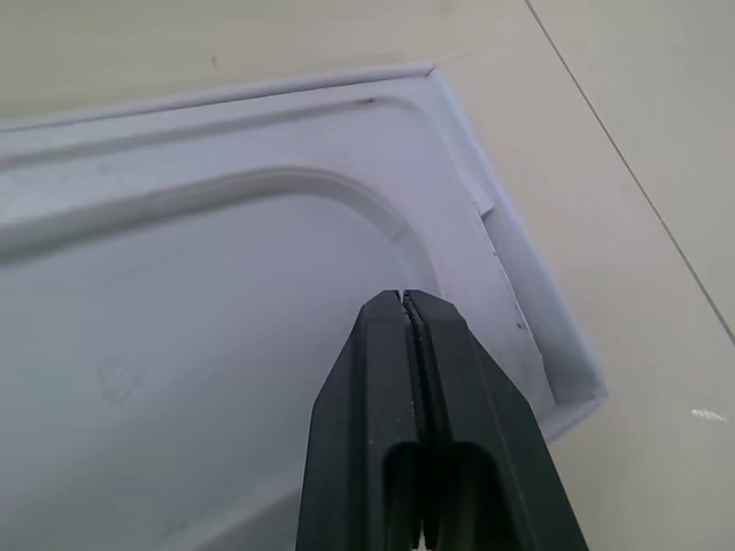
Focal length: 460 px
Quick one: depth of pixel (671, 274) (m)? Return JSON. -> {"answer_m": 0.180}
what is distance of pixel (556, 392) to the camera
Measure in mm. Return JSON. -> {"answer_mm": 113}
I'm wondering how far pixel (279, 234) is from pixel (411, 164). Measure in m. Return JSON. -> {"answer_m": 0.042}
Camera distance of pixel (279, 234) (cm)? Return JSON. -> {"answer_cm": 10.4}
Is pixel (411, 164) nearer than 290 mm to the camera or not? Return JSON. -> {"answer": true}
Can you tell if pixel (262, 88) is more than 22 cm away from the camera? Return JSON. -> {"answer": false}
